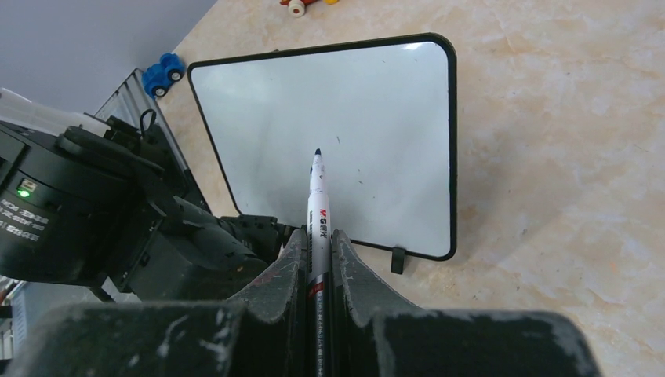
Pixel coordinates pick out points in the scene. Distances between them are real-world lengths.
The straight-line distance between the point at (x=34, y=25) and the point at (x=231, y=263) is 0.744 m.
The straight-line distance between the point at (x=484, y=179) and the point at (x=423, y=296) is 0.144 m.
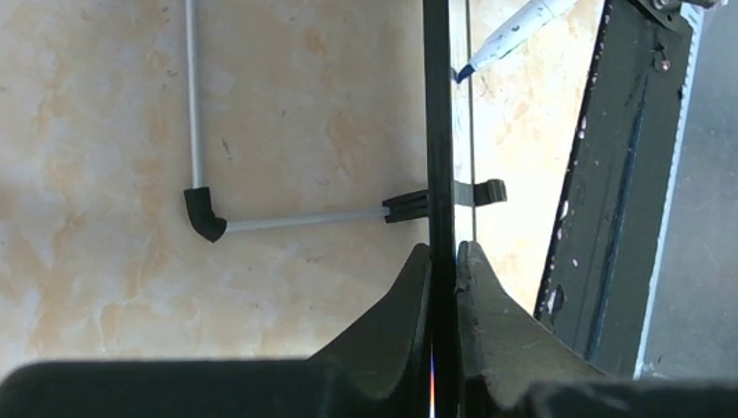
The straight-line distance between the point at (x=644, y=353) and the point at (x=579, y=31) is 0.259 m.
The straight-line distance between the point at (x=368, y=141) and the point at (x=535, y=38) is 0.158 m.
